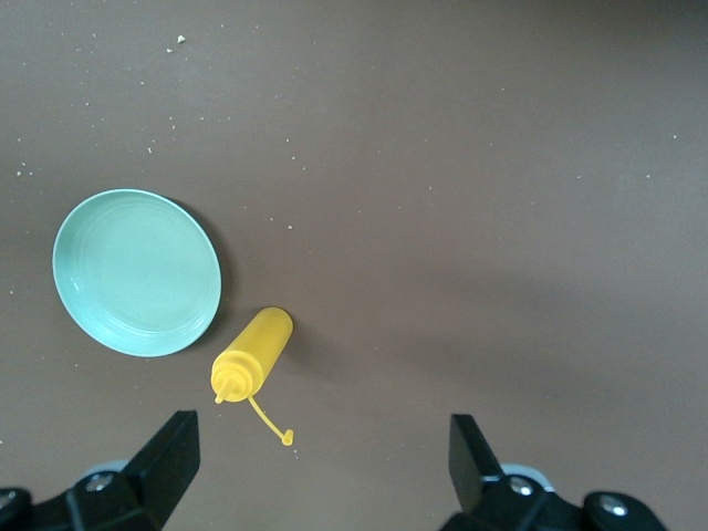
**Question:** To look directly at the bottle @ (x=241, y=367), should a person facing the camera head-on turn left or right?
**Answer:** Right

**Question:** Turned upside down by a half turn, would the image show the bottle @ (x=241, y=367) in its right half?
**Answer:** Yes

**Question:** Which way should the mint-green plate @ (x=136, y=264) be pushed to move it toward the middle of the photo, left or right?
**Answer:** Right

